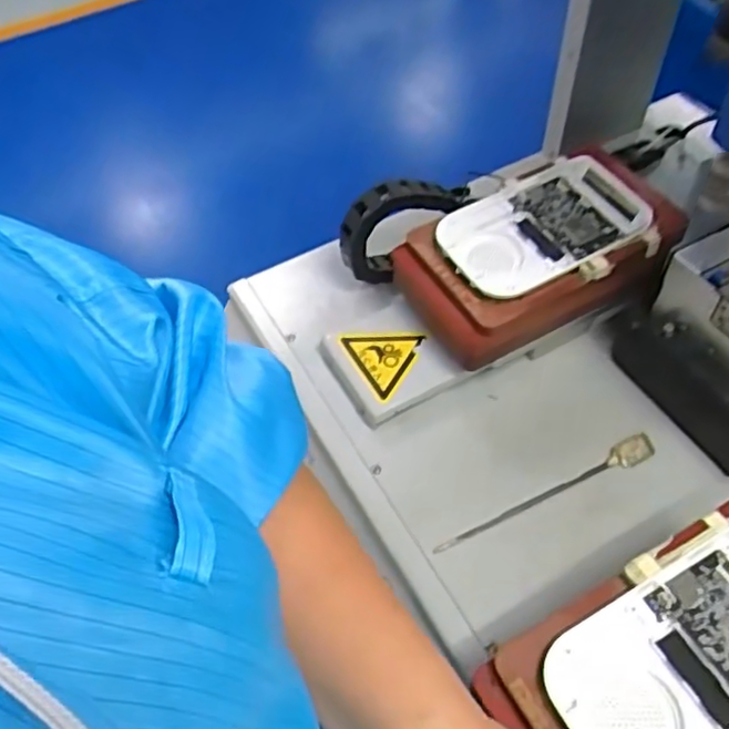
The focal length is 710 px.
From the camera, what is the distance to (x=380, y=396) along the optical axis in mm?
579

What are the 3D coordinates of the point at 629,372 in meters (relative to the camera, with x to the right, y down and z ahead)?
(0.223, 0.007, 0.597)

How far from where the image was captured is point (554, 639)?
0.389 meters

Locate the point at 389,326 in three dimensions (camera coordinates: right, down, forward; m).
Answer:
(0.021, -0.033, 0.613)

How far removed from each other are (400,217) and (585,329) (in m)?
0.230

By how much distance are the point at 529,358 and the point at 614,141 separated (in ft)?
1.049

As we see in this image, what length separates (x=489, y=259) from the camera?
56.7 centimetres

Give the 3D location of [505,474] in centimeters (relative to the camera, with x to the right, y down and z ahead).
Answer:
(10.9, 8.5, 54.9)

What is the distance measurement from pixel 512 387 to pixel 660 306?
0.432ft

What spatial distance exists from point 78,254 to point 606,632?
0.332 metres

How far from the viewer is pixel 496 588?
1.663 ft

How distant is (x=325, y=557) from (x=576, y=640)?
16.5 centimetres

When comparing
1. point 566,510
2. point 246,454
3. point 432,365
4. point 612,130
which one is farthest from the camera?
point 612,130

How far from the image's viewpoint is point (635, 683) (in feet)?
1.255

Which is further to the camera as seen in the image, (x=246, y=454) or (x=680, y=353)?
(x=680, y=353)

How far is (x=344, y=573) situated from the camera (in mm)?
314

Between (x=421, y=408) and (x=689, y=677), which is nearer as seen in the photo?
(x=689, y=677)

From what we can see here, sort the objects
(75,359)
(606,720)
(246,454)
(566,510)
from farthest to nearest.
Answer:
(566,510) → (606,720) → (246,454) → (75,359)

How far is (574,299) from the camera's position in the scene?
564 millimetres

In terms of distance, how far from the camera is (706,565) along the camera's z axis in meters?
0.416

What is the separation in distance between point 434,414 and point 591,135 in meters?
0.394

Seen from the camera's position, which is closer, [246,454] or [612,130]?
[246,454]

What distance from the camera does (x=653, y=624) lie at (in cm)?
40.0
